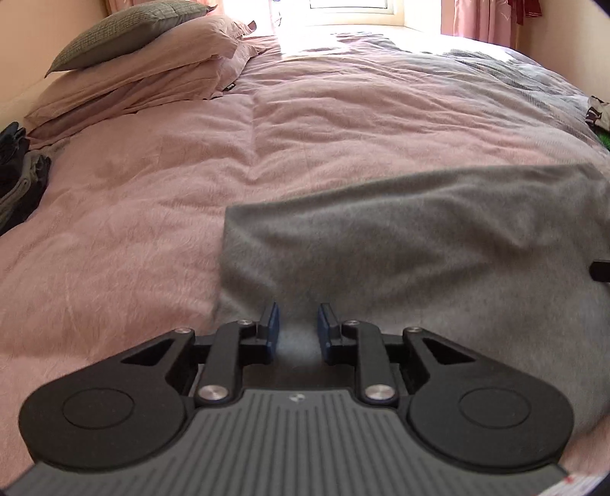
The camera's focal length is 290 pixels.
What is the depth value of the spot at pixel x=228, y=160? Answer in metres. Reply in plain English.

The distance between the camera and the spot at pixel x=228, y=160 comes out to 0.338 meters.

The spot at pixel x=213, y=137 and the spot at pixel x=538, y=237: which is further from the camera? Reply in plain English.

Of the spot at pixel x=213, y=137 and the spot at pixel x=538, y=237, the more distant from the viewpoint is the spot at pixel x=213, y=137.

So how far away from us is the spot at pixel x=366, y=251 in this picture? Answer in metres. Reply in plain English.

The spot at pixel x=366, y=251 is at a depth of 0.173 meters.

Range to the spot at pixel x=527, y=300? Answer in metres. Reply in plain English.

The distance from the camera to the spot at pixel x=527, y=300 is 0.131 meters.

Tell me the distance from the camera to the spot at pixel x=145, y=48. Answer in metres. Reply in plain English.

The camera is separated from the spot at pixel x=145, y=48 by 0.518 meters.

Compute the depth of the spot at pixel x=155, y=174 in camera coordinates. Answer in metres. Reply in plain English.

The spot at pixel x=155, y=174 is at a depth of 0.342 meters.

Taking depth into account, what's the distance between the spot at pixel x=366, y=251 and the spot at pixel x=228, y=160? Answer in metres. Reply in plain English.

In the real scene, the spot at pixel x=366, y=251 and the spot at pixel x=228, y=160 are separated by 0.234 meters, point to point.

